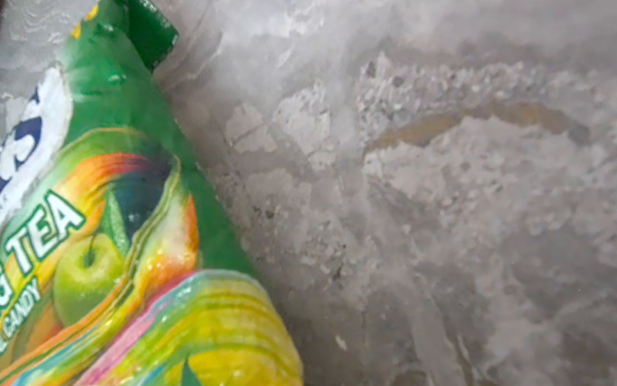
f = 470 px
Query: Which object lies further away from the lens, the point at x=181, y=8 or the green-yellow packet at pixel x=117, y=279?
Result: The point at x=181, y=8 lies farther out.
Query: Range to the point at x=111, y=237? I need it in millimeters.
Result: About 89 millimeters.
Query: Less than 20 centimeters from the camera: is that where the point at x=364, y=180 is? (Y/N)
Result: Y
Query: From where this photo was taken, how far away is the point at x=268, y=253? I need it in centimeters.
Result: Its depth is about 11.6 centimeters.
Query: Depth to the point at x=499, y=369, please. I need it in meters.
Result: Roughly 0.090 meters.
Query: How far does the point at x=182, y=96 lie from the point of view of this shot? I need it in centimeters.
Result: Roughly 13.4 centimeters from the viewpoint.
